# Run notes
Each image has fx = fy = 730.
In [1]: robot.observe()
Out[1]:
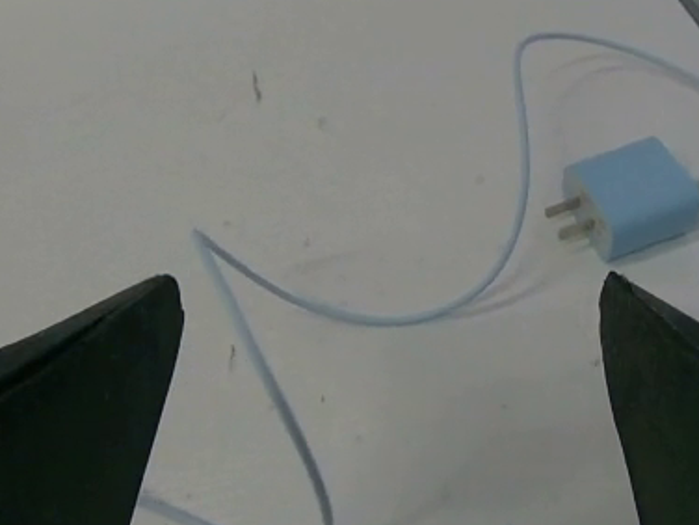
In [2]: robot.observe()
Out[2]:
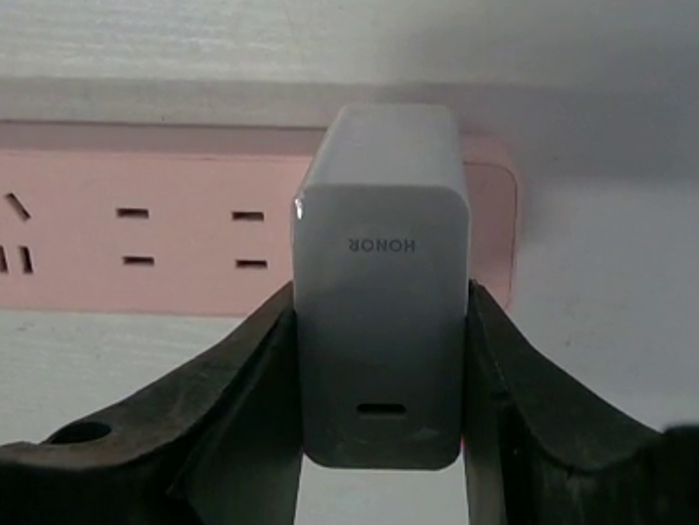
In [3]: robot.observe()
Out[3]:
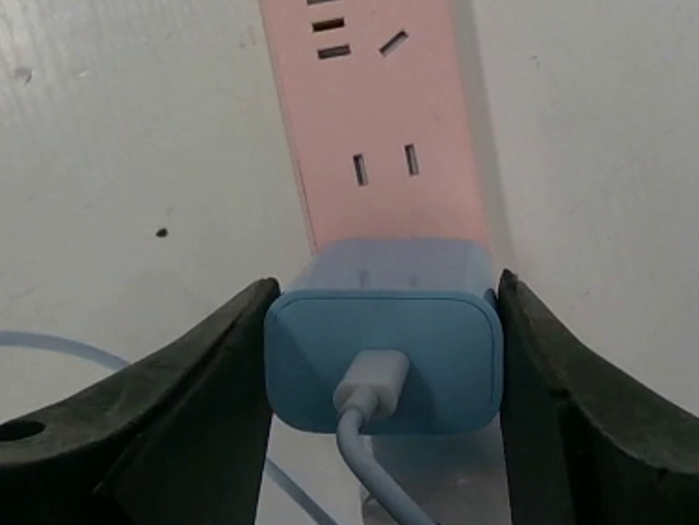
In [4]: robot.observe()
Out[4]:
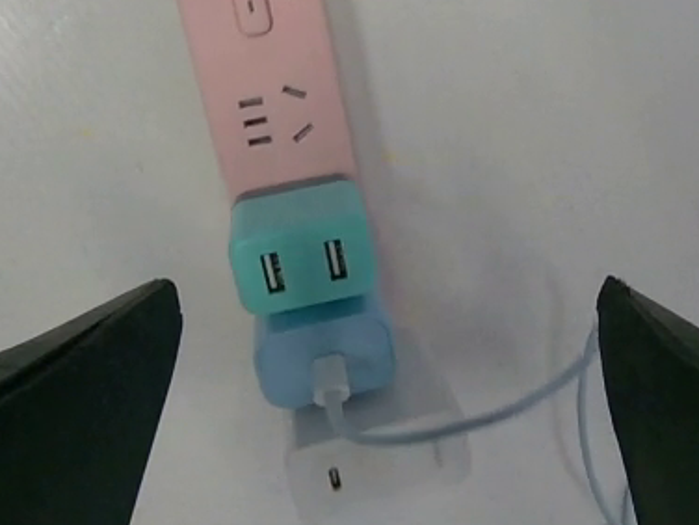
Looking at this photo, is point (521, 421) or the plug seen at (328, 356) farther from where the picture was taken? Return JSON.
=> {"result": "point (521, 421)"}
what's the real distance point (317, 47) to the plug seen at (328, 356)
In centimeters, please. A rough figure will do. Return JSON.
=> {"result_cm": 10}
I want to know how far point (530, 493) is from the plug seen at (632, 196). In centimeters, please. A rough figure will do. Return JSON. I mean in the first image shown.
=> {"result_cm": 13}
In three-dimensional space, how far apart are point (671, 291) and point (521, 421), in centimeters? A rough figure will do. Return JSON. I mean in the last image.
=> {"result_cm": 9}
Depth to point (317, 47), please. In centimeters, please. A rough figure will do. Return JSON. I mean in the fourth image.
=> {"result_cm": 23}
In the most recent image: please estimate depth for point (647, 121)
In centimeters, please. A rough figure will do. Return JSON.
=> {"result_cm": 28}
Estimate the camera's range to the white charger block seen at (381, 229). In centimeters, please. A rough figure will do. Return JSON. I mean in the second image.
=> {"result_cm": 12}
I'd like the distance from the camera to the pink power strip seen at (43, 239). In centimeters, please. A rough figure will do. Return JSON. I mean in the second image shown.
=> {"result_cm": 18}
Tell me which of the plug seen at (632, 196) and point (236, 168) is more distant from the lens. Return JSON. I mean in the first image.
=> {"result": "point (236, 168)"}
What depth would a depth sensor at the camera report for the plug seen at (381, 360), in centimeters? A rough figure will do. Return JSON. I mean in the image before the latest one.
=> {"result_cm": 12}
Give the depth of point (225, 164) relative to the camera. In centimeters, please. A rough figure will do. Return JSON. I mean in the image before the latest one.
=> {"result_cm": 20}
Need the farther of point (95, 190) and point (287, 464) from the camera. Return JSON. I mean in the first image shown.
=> {"result": "point (95, 190)"}
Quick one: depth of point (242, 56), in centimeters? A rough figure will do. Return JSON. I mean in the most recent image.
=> {"result_cm": 23}
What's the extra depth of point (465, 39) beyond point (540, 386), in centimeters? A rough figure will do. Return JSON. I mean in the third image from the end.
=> {"result_cm": 8}
